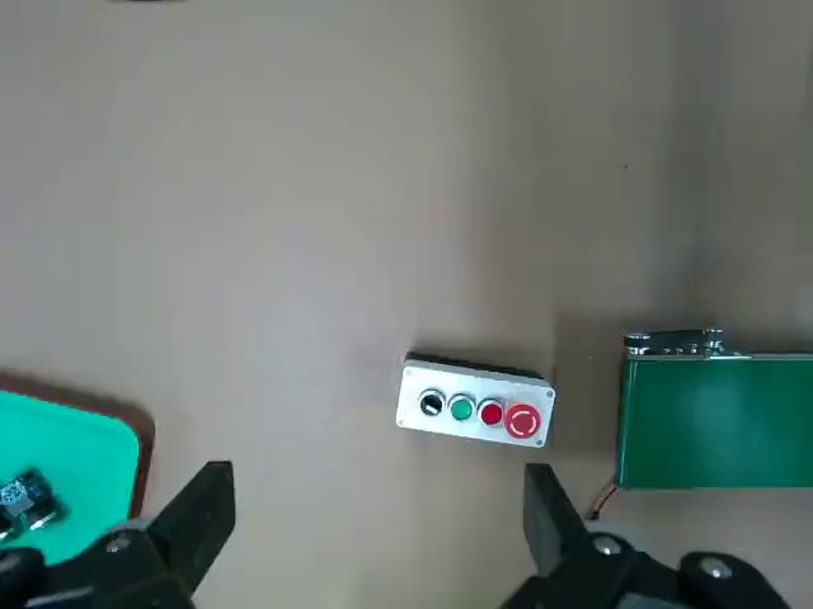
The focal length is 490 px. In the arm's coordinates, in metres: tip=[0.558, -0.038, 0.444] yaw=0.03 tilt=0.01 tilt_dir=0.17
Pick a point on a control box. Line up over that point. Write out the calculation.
Control box: pixel (452, 399)
Where the gripper would land: (404, 307)
Gap right in the image ≈ 0.053 m
Gap up in the image ≈ -0.093 m
Image right, in the arm's axes = (cos(yaw), sin(yaw)) = (cos(0.03), sin(0.03)) = (1.000, 0.030)
Image up, in the arm's axes = (-sin(yaw), cos(yaw)) = (-0.030, 1.000)
Move = gap right * image right + gap up * image up = 0.053 * (1.000, 0.030) + (-0.093) * (-0.030, 1.000) = (0.056, -0.091) m
New position = tip + move = (0.558, -0.038) + (0.056, -0.091) = (0.614, -0.129) m
Distance to move = sqrt(0.056^2 + (-0.091)^2) = 0.107 m
Lined up before the move (within 0.02 m)? 0.107 >= 0.02, so no
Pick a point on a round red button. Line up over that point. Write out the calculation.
Round red button: pixel (524, 421)
Where the gripper would land: (404, 307)
Gap right in the image ≈ 0.129 m
Gap up in the image ≈ -0.114 m
Image right, in the arm's axes = (cos(yaw), sin(yaw)) = (cos(0.03), sin(0.03)) = (1.000, 0.030)
Image up, in the arm's axes = (-sin(yaw), cos(yaw)) = (-0.030, 1.000)
Move = gap right * image right + gap up * image up = 0.129 * (1.000, 0.030) + (-0.114) * (-0.030, 1.000) = (0.132, -0.110) m
New position = tip + move = (0.558, -0.038) + (0.132, -0.110) = (0.690, -0.148) m
Distance to move = sqrt(0.132^2 + (-0.110)^2) = 0.172 m
Lined up before the move (within 0.02 m)? 0.172 >= 0.02, so no
